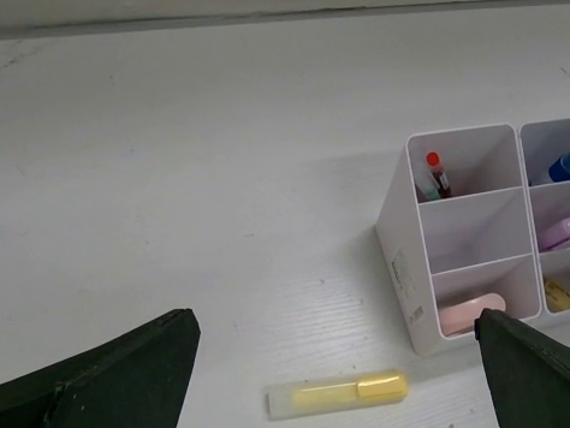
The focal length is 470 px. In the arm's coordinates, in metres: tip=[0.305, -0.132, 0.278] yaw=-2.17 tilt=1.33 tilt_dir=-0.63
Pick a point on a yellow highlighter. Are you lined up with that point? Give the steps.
Yellow highlighter: pixel (337, 393)
Going straight down, the gripper lands at: (298, 424)
Gap right in the picture ≈ 0.031 m
Gap up in the picture ≈ 0.024 m
Picture right, in the arm's axes = (cos(yaw), sin(yaw)) = (cos(-2.17), sin(-2.17)) = (-0.564, -0.826)
Picture up, in the arm's axes = (-sin(yaw), cos(yaw)) = (0.826, -0.564)
Move = gap right × picture right + gap up × picture up = 0.031 × (-0.564, -0.826) + 0.024 × (0.826, -0.564) = (0.002, -0.039) m
Target = tip + move = (0.305, -0.132) + (0.002, -0.039) = (0.307, -0.171) m
Distance to move = √(0.002² + (-0.039)²) = 0.039 m
Lined up (within 0.02 m)? 0.039 ≥ 0.02, so no
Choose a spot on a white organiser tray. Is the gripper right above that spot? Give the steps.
White organiser tray: pixel (455, 249)
Going straight down, the gripper lands at: (298, 424)
Gap right in the picture ≈ 0.145 m
Gap up in the picture ≈ 0.166 m
Picture right, in the arm's axes = (cos(yaw), sin(yaw)) = (cos(-2.17), sin(-2.17)) = (-0.564, -0.826)
Picture up, in the arm's axes = (-sin(yaw), cos(yaw)) = (0.826, -0.564)
Move = gap right × picture right + gap up × picture up = 0.145 × (-0.564, -0.826) + 0.166 × (0.826, -0.564) = (0.055, -0.213) m
Target = tip + move = (0.305, -0.132) + (0.055, -0.213) = (0.360, -0.345) m
Distance to move = √(0.055² + (-0.213)²) = 0.220 m
Lined up (within 0.02 m)? 0.220 ≥ 0.02, so no
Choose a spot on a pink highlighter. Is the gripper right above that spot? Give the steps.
Pink highlighter: pixel (566, 231)
Going straight down, the gripper lands at: (298, 424)
Gap right in the picture ≈ 0.196 m
Gap up in the picture ≈ 0.133 m
Picture right, in the arm's axes = (cos(yaw), sin(yaw)) = (cos(-2.17), sin(-2.17)) = (-0.564, -0.826)
Picture up, in the arm's axes = (-sin(yaw), cos(yaw)) = (0.826, -0.564)
Move = gap right × picture right + gap up × picture up = 0.196 × (-0.564, -0.826) + 0.133 × (0.826, -0.564) = (-0.001, -0.237) m
Target = tip + move = (0.305, -0.132) + (-0.001, -0.237) = (0.304, -0.369) m
Distance to move = √((-0.001)² + (-0.237)²) = 0.237 m
Lined up (within 0.02 m)? 0.237 ≥ 0.02, so no
